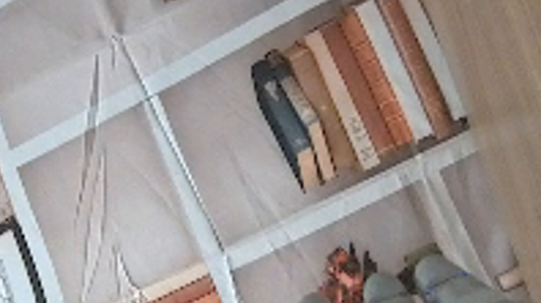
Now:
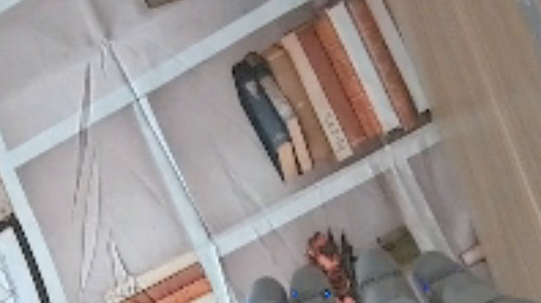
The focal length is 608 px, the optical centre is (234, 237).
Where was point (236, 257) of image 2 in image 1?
[249, 271]
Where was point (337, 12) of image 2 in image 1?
[366, 8]
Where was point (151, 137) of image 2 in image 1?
[162, 139]
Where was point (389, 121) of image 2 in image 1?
[420, 128]
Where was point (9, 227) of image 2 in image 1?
[9, 231]
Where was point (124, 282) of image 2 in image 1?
[128, 294]
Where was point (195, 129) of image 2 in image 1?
[208, 131]
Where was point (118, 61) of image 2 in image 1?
[130, 57]
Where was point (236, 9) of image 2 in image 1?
[257, 4]
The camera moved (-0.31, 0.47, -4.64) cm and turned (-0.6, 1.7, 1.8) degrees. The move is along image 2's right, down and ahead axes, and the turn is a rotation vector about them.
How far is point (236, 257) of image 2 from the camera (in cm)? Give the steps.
In image 1: (249, 271)
Lens distortion: small
Corrected for the turn = (249, 271) rotated by (0.6, -1.7, -1.8) degrees = (232, 264)
Parallax in y = 264 − 257 = 7 px, too small to triangulate
Estimated depth ≈ 58.7 cm
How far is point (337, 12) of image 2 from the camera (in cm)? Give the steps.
In image 1: (366, 8)
Lens distortion: small, but non-square pixels can throw off triangulation
Estimated depth ≈ 58.6 cm
